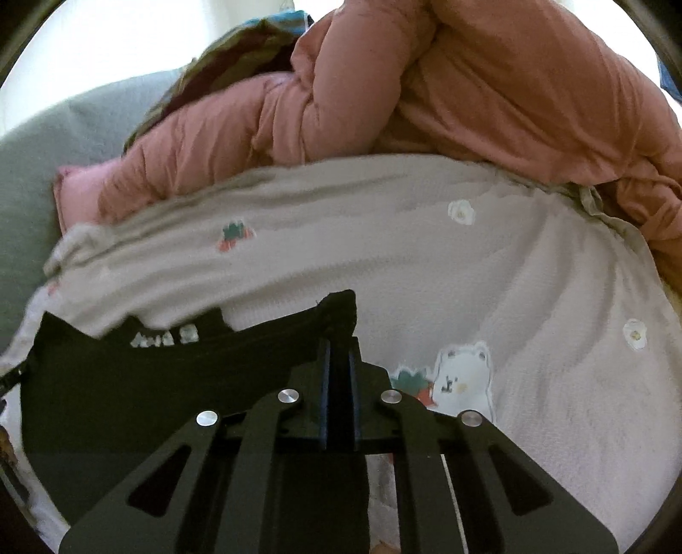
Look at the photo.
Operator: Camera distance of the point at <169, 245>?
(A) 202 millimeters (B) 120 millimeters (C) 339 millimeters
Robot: C
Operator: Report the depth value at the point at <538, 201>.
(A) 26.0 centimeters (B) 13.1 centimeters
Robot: A
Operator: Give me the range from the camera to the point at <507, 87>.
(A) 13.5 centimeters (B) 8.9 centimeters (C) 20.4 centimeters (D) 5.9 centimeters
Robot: C
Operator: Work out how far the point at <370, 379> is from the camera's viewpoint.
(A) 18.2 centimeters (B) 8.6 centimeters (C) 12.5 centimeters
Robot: B
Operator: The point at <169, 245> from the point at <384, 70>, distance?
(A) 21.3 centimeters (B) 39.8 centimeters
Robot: B
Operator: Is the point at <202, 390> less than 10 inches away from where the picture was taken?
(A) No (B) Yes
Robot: B
